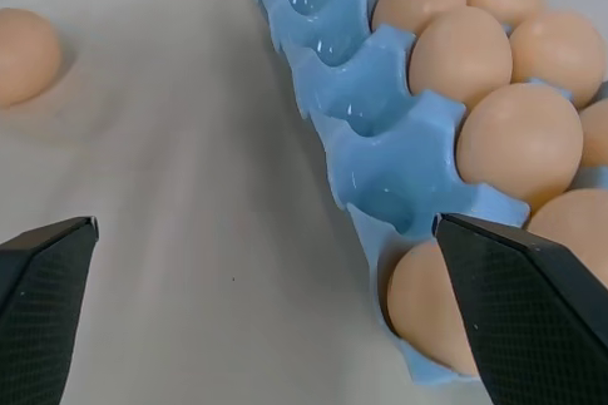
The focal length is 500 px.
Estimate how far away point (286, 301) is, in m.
0.171
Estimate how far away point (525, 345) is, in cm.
7.2
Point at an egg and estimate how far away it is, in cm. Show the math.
Location: (558, 48)
Endpoints: (513, 33), (604, 71)
Size in the image = √((604 - 513)² + (71 - 33)²) = 99 px
Real size ≈ 3.9 cm
Depth = focal length · real size / size in the image = 500 · 3.9 / 99 = 19.7 cm
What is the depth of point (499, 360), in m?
0.079
